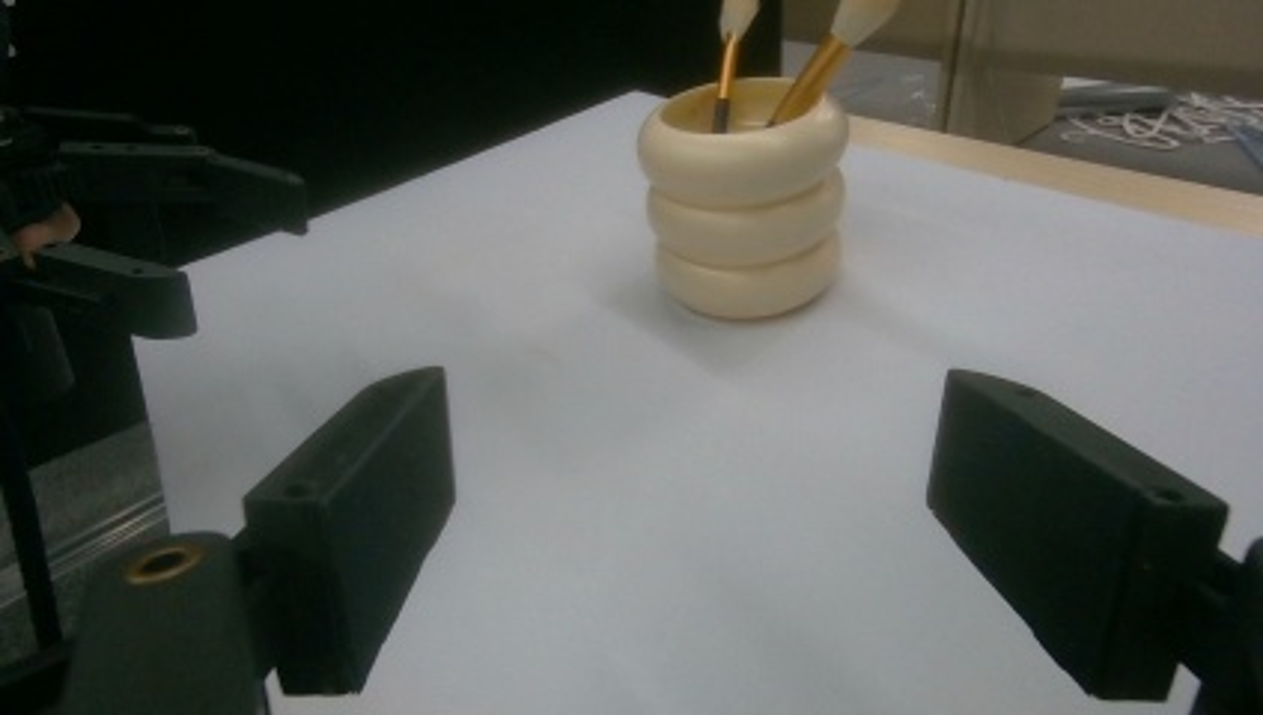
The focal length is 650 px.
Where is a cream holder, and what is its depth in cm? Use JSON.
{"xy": [749, 186], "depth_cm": 29.1}
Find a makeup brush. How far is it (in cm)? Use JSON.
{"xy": [853, 31], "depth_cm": 28.4}
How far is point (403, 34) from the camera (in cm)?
64.5
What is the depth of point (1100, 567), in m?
0.07
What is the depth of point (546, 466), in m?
0.28
